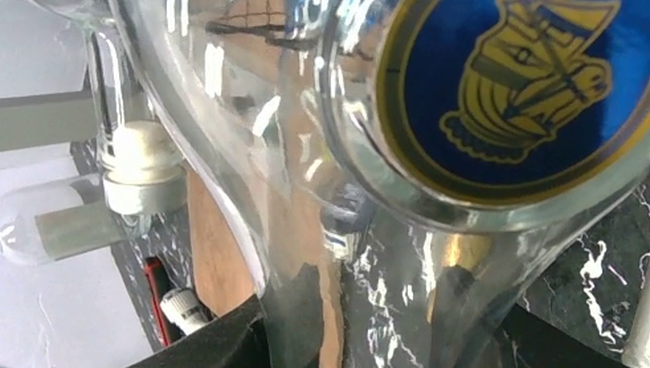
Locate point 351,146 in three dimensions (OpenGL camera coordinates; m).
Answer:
(0.003, 0.005, -0.071)

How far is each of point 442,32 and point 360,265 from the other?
3.7 centimetres

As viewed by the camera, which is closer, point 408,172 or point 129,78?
point 408,172

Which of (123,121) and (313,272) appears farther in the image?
(123,121)

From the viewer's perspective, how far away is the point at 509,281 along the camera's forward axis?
83mm

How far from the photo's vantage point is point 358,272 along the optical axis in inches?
3.31

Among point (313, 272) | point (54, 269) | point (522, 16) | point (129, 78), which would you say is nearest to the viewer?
point (522, 16)

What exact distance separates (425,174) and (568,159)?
0.018 metres

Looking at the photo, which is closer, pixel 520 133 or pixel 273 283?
pixel 520 133

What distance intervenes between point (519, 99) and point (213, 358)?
0.056 meters

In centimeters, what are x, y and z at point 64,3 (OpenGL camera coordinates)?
(-8.8, 6.2, -20.7)

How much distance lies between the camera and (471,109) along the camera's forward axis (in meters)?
0.066

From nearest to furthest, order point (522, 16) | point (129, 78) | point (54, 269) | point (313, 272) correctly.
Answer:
1. point (522, 16)
2. point (313, 272)
3. point (129, 78)
4. point (54, 269)

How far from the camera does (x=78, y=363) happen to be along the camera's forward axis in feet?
2.981

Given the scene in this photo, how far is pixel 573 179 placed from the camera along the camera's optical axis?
71mm

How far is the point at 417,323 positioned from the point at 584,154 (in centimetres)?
3.6

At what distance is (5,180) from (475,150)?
1.048m

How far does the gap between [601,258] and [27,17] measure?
695 mm

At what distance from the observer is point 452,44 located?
2.45 inches

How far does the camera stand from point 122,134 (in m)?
0.240

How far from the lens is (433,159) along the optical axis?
70mm

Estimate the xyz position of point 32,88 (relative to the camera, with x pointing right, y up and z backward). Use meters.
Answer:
(-0.385, 0.127, -0.809)

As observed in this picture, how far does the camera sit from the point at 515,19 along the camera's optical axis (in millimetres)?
61
